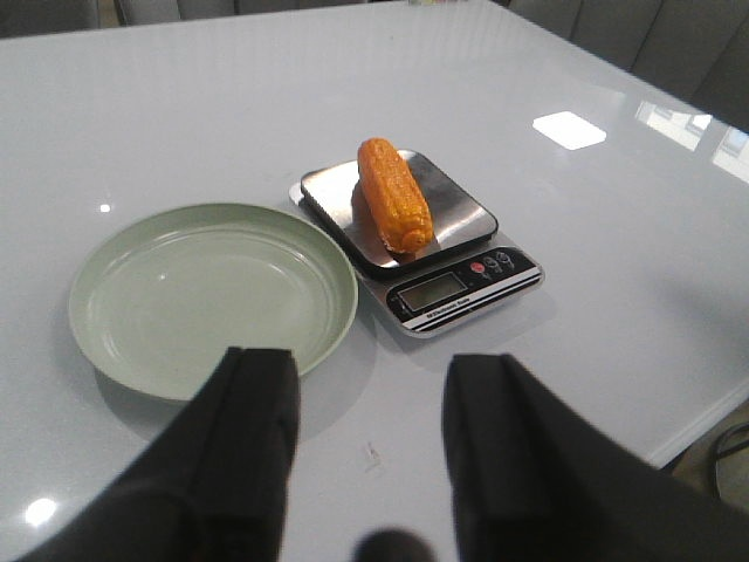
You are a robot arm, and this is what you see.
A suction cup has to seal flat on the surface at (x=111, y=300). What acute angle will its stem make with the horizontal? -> 70°
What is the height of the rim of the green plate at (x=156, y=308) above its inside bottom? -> 22 mm
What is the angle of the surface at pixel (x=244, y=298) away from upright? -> 89°
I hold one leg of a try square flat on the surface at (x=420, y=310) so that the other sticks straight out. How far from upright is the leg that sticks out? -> 2°
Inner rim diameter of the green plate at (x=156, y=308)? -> 182 mm
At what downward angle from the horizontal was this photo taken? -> 44°
